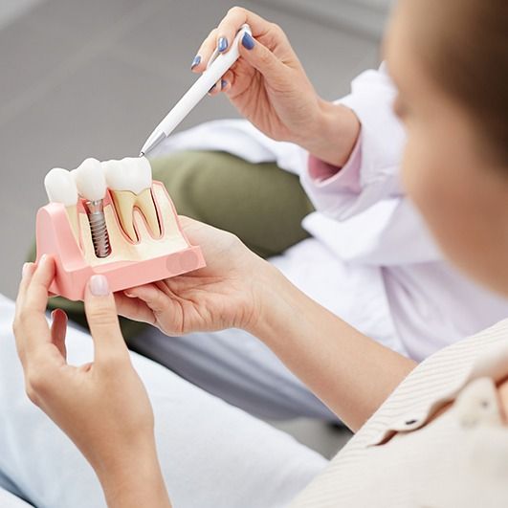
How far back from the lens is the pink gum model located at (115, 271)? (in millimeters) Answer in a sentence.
I'd estimate 1019mm.
